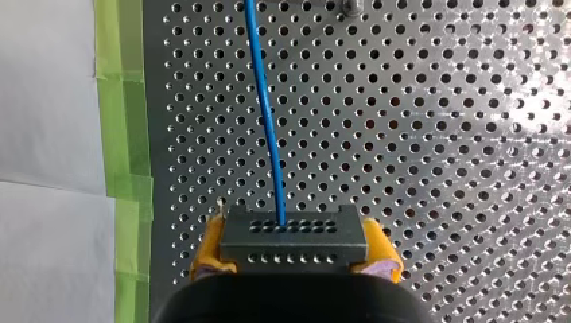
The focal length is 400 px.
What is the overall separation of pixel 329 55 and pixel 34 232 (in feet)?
1.22

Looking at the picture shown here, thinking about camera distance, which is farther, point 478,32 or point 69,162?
point 69,162

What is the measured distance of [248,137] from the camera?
38.4 cm

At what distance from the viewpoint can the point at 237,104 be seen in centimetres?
38.0

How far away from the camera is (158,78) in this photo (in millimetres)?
389

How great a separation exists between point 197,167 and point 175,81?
85 mm

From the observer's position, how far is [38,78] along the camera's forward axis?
16.20 inches

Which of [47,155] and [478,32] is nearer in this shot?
[478,32]

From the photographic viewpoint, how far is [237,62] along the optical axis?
1.223ft

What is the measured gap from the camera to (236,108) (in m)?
0.38

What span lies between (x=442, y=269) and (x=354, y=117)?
16.3 centimetres

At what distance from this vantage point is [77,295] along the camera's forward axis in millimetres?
458

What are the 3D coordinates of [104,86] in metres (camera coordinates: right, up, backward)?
(-0.179, 0.085, -0.400)

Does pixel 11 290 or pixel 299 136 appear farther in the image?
pixel 11 290

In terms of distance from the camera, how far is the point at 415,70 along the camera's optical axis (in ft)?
1.14

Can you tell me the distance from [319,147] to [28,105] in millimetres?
303

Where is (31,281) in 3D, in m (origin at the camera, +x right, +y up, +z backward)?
(-0.296, -0.127, -0.471)

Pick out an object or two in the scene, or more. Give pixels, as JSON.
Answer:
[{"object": "black connector", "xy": [294, 245]}]
